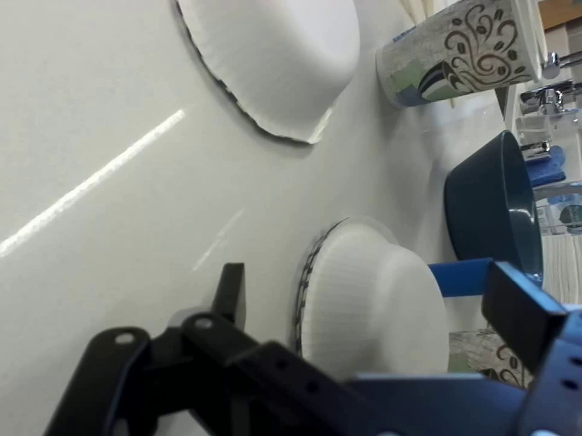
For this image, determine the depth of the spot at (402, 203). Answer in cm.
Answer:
39.5 cm
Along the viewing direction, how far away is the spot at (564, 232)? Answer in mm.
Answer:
705 mm
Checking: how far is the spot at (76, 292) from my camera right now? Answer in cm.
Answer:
14.9 cm
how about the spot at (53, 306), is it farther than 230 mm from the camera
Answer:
No
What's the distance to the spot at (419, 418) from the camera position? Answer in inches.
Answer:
3.3 in
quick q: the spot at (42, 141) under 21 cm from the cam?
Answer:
Yes
